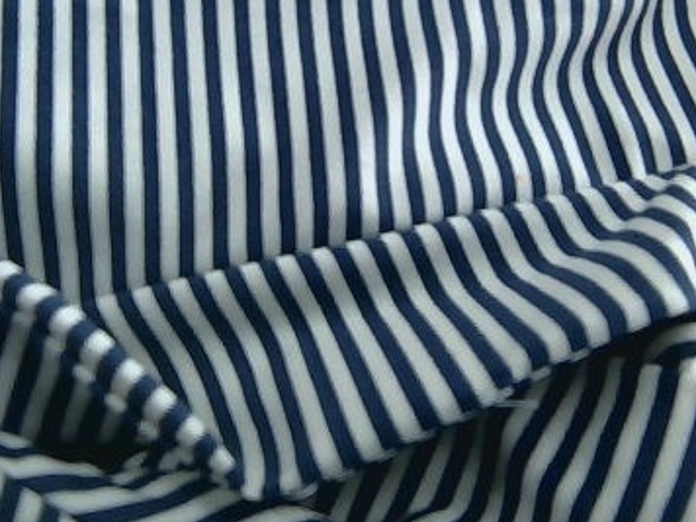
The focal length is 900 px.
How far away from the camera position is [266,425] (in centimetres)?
15.9

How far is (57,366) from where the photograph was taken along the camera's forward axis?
156 mm

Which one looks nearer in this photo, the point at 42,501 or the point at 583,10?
the point at 42,501

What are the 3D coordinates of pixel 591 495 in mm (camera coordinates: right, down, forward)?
(42, 40, 160)

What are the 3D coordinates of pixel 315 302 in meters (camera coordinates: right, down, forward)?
(-0.006, 0.007, 0.165)

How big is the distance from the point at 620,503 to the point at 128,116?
0.111m

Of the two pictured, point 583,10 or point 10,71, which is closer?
point 10,71

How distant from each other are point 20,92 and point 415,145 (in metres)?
0.076

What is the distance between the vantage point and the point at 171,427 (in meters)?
0.154

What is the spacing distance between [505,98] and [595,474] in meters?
0.074

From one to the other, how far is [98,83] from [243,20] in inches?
1.22

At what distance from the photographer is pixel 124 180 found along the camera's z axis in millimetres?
165

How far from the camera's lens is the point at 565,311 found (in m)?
0.159

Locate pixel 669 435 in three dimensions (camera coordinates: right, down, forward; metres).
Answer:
(0.054, 0.029, 0.157)

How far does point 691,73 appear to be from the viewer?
7.55 inches

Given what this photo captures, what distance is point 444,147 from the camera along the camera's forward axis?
0.179 metres

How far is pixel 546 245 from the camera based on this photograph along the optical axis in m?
0.168

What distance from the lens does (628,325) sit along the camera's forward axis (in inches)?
6.16

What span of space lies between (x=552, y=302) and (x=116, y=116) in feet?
0.284
